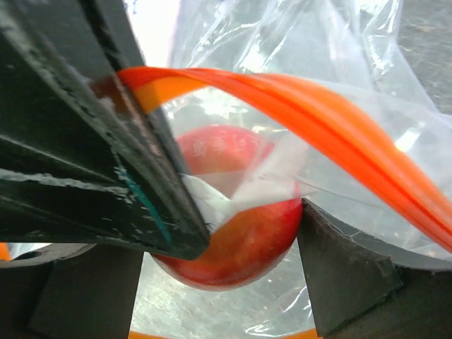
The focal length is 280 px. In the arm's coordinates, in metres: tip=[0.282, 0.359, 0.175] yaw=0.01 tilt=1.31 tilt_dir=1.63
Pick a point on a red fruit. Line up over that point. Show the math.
Red fruit: at (253, 241)
Where the gripper would land: (222, 201)
Error right in the picture ≈ 0.019 m
Error up in the picture ≈ -0.026 m
Picture right, in the arm's axes = (cos(yaw), sin(yaw)) = (cos(0.01), sin(0.01)) = (1.000, 0.010)
Picture up, in the arm's axes = (-sin(yaw), cos(yaw)) = (-0.010, 1.000)
Move = error right × picture right + error up × picture up = 0.019 × (1.000, 0.010) + (-0.026) × (-0.010, 1.000) = (0.019, -0.026) m
New position = tip + move = (0.282, 0.359) + (0.019, -0.026) = (0.301, 0.333) m
Distance to move = √(0.019² + (-0.026)²) = 0.032 m
Lined up before moving (within 0.02 m)? 0.032 ≥ 0.02, so no
